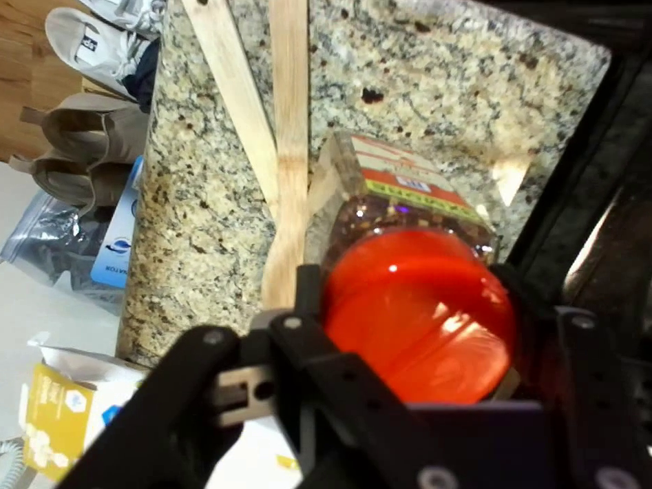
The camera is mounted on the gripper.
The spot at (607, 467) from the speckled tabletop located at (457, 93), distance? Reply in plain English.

Looks like 0.291 meters.

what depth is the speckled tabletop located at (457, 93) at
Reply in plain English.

Around 0.329 meters.

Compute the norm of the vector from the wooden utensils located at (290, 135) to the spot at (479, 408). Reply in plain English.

Around 0.268 meters, point to point.

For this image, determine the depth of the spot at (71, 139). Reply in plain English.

Looks like 0.689 meters.

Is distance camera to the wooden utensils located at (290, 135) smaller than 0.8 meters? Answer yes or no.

yes

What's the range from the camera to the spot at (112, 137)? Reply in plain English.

0.666 meters, roughly.

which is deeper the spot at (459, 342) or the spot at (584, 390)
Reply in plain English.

The spot at (459, 342) is deeper.

